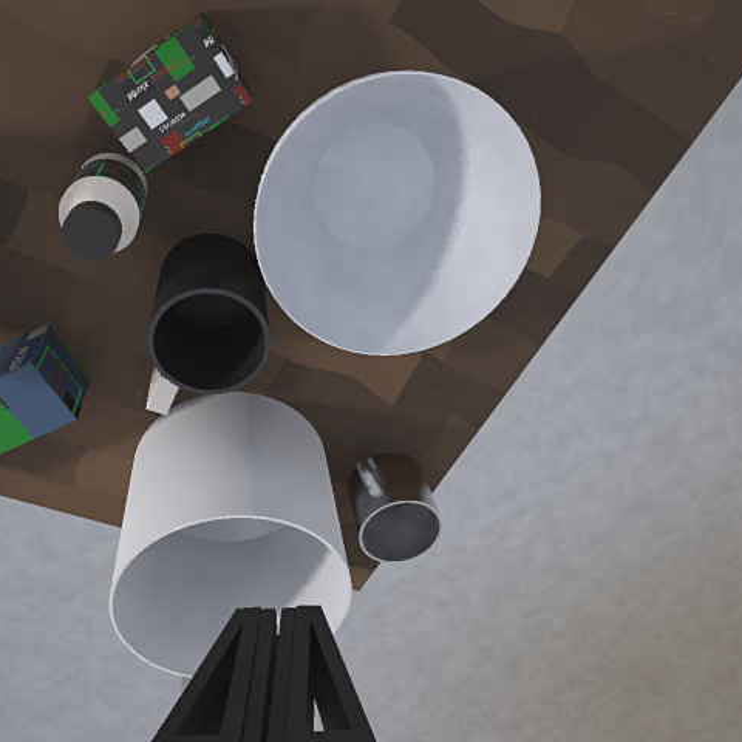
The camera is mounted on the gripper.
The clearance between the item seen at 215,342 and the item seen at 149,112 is 6.0 centimetres.
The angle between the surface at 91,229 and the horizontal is 0°.
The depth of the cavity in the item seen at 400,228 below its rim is 8.3 centimetres.
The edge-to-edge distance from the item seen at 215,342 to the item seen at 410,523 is 14.5 centimetres.
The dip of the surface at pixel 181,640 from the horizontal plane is 90°.
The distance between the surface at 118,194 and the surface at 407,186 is 19.6 centimetres.
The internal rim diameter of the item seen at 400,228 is 17.1 centimetres.
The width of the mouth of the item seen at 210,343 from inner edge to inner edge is 6.7 centimetres.
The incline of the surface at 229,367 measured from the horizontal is 90°.
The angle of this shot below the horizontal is 57°.
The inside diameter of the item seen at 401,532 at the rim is 6.6 centimetres.
